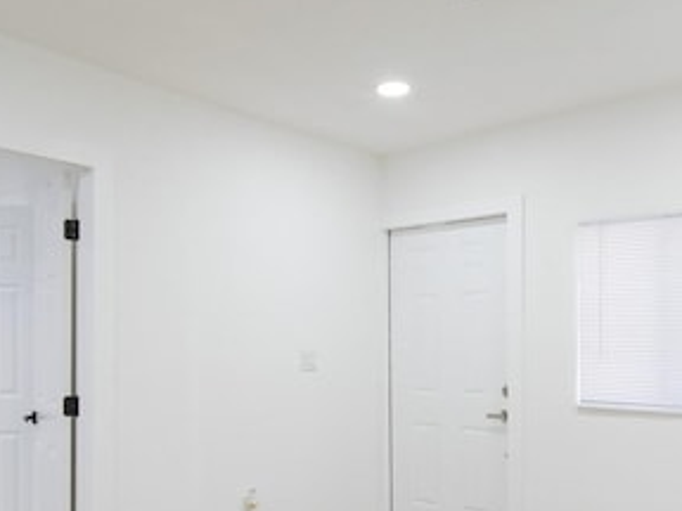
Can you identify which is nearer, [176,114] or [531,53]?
[531,53]

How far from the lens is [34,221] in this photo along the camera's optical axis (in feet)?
13.3

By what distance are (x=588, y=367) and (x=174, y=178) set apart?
245 centimetres

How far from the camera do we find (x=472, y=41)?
9.91 feet

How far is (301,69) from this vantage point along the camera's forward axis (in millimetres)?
3390

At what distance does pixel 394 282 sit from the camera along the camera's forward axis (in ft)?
16.0

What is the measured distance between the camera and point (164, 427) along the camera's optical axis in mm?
3507

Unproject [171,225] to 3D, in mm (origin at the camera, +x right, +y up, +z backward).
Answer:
(-847, 145, -3632)

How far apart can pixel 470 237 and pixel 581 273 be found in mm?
834

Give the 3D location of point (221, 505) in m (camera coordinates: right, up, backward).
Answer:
(-0.63, -1.34, -3.74)

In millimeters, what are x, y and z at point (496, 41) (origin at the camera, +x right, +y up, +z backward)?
(676, 919, -3014)

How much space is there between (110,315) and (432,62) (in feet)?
6.23

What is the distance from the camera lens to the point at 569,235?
3.92 m

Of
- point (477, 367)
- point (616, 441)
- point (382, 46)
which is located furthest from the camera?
point (477, 367)

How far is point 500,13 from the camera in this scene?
2.75m

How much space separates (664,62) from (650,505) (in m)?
2.22

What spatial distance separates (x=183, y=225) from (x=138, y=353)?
0.70 metres

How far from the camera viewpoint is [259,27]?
293cm

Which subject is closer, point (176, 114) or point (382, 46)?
point (382, 46)

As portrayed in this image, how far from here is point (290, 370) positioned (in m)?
4.25

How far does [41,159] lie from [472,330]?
2.65m

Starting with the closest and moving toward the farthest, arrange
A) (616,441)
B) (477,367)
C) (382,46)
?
(382,46) < (616,441) < (477,367)
